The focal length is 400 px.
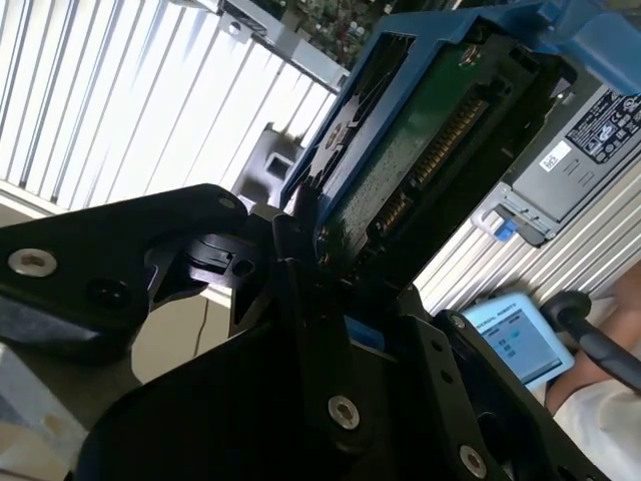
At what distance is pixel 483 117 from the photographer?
0.093m

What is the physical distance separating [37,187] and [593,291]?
0.833 meters

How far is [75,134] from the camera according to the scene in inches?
19.45

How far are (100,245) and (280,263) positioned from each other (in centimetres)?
4.1

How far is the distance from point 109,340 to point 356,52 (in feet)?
1.439

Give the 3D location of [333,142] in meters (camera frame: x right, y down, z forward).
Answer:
(0.006, -0.040, 0.167)

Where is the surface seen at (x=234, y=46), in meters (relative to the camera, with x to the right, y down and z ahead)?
(-0.095, -0.217, 0.446)

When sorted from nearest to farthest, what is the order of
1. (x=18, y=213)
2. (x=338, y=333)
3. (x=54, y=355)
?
(x=54, y=355), (x=338, y=333), (x=18, y=213)

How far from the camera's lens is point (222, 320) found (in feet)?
2.082

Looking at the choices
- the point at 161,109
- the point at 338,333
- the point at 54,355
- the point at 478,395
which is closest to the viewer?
the point at 54,355

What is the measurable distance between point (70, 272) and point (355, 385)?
0.055m

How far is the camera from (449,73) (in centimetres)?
10.4

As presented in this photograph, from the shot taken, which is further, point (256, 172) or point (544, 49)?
point (256, 172)

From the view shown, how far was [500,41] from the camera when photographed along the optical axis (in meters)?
0.092

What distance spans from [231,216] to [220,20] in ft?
0.845

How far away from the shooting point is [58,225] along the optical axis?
0.076 metres

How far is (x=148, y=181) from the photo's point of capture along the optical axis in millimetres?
524

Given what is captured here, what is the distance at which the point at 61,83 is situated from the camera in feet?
1.526

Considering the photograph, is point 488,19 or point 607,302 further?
point 607,302

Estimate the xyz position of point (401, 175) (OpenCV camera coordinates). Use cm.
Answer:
(2.2, -1.7, 10.6)

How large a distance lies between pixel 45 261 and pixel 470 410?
0.086 m

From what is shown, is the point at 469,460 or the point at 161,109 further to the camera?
the point at 161,109

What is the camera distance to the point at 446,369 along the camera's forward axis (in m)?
0.091
